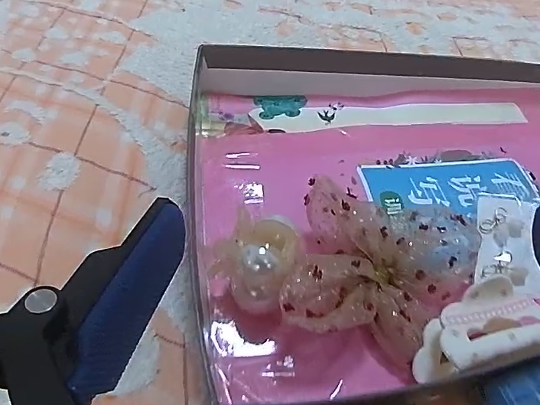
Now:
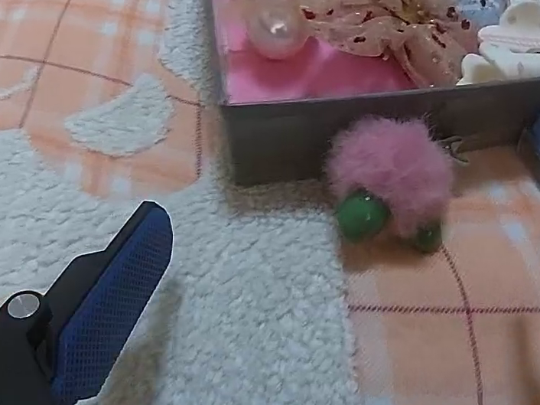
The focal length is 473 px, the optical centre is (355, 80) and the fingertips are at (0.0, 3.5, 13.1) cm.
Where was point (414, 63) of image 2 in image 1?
[381, 330]
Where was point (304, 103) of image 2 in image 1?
out of view
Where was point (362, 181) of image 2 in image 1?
out of view
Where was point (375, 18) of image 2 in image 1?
[348, 297]
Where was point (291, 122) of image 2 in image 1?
out of view
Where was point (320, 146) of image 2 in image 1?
out of view
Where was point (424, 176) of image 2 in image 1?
out of view
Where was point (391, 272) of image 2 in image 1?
out of view
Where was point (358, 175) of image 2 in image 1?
out of view
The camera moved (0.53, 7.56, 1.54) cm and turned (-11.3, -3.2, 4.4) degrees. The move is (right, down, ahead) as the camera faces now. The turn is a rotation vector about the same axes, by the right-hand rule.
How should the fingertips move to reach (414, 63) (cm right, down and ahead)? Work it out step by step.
Same point in image 1: (381, 330)
Lens distortion: too large to triangulate
Depth by eye ≈ 18.6 cm
Right of the camera = (x − centre x) × depth / focal length = (414 − 355) × 18.6 / 473 = 2.3 cm
Down from the camera = (y − centre y) × depth / focal length = (63 − 80) × 18.6 / 473 = -0.7 cm
From the fingertips = (right, down, depth) − fingertips = (2.3, -0.7, 18.6) − (0.0, 3.5, 13.1) = (2.3, -4.2, 5.5) cm
Would closing now pinch that exact spot? no
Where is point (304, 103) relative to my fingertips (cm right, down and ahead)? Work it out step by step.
Same point in image 1: out of view, so can't triangulate
Depth by eye ≈ 13.2 cm
Right of the camera = (x − centre x) × depth / focal length = (304 − 355) × 13.2 / 473 = -1.4 cm
Down from the camera = (y − centre y) × depth / focal length = (103 − 80) × 13.2 / 473 = 0.6 cm
From the fingertips = (right, down, depth) − fingertips = (-1.4, 0.6, 13.2) − (0.0, 3.5, 13.1) = (-1.4, -2.9, 0.1) cm
Would closing now pinch that exact spot? no
